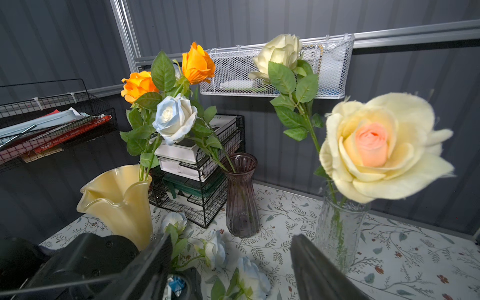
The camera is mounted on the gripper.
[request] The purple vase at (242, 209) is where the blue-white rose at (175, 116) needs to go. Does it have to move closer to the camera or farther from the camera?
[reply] farther
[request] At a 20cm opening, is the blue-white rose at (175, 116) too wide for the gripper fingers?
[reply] no
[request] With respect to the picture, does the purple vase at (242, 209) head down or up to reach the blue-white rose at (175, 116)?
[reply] up
